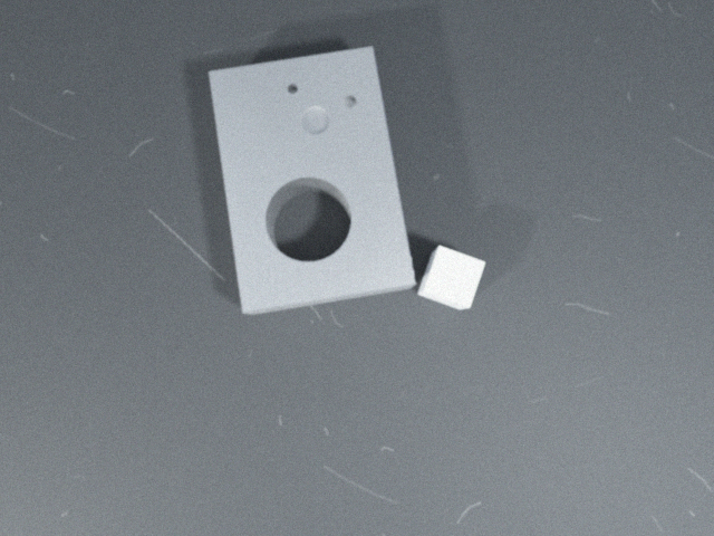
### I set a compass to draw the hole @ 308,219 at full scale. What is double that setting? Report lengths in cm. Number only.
4.9

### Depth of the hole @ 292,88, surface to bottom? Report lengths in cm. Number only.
0.8

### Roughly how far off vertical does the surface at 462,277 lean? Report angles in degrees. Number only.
90

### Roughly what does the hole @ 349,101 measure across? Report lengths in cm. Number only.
0.8

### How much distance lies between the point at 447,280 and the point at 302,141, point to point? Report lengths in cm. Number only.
11.6

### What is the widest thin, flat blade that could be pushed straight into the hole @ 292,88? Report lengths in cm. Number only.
0.6

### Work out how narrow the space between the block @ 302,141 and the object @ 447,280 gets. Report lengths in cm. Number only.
0.6

